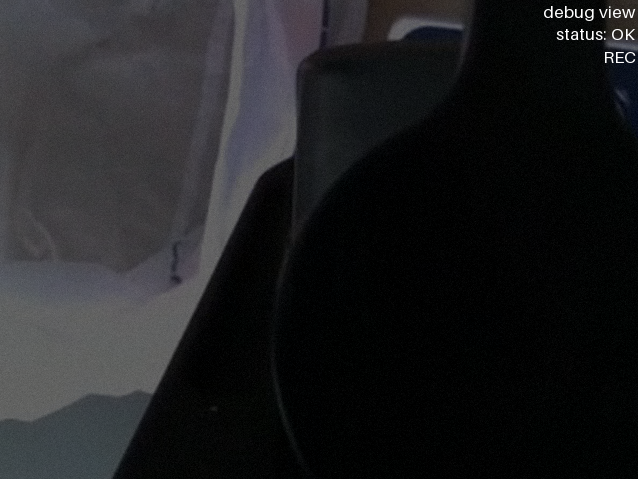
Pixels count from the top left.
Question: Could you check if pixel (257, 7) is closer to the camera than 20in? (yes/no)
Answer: yes

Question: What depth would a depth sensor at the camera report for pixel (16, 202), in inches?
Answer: 15.6in

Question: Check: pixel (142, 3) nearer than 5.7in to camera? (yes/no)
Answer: no

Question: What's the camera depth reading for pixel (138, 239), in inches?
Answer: 14.2in

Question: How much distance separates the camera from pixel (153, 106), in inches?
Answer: 14.0in

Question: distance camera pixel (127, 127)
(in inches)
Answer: 14.3in

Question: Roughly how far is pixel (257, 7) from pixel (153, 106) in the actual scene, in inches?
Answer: 4.9in

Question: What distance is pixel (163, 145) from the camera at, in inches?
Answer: 13.9in

